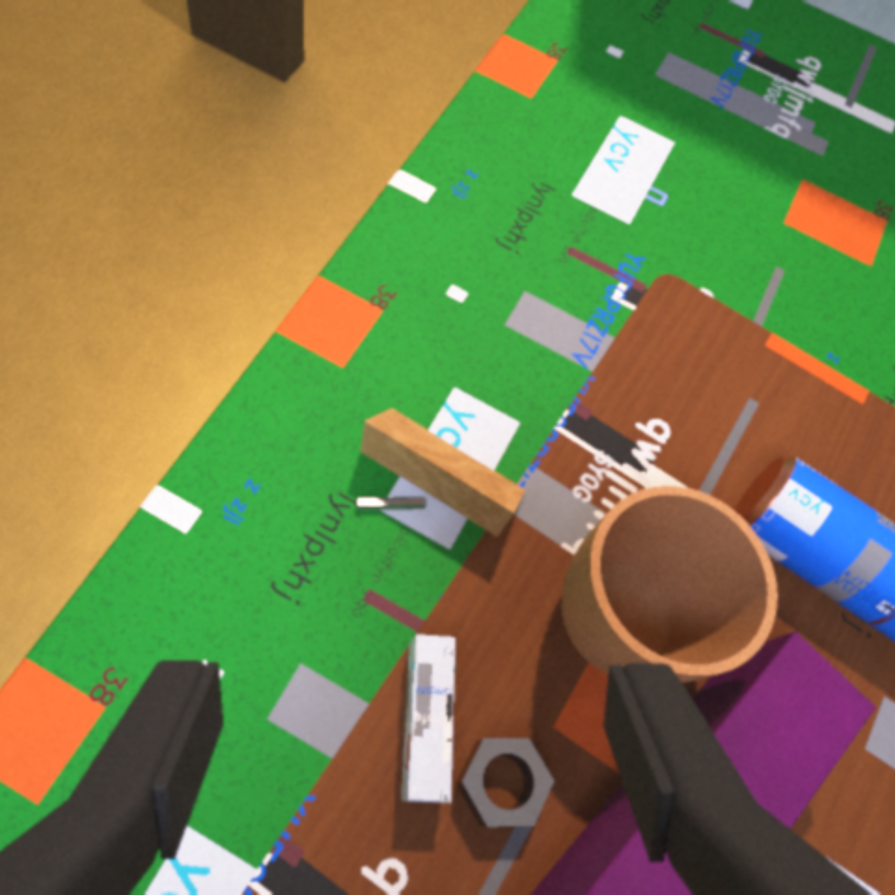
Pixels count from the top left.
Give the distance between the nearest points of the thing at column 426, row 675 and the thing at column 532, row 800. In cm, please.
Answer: 0.7cm
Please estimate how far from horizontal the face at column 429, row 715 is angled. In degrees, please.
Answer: 0 deg
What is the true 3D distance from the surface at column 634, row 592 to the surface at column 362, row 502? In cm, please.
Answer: 15.9cm
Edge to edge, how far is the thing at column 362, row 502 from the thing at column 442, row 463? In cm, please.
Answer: 0.4cm
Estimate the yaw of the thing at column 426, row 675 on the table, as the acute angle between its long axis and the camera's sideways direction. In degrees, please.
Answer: 88 deg
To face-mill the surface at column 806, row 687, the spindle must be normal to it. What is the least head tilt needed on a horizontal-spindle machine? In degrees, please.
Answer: 90 deg
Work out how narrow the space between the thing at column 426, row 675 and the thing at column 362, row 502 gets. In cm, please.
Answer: 7.4cm
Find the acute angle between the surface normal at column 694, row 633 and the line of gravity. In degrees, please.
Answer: 77 deg
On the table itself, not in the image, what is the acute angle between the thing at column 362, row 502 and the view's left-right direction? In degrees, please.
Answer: 4 deg
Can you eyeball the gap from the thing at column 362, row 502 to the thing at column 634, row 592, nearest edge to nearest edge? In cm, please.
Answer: 8.5cm
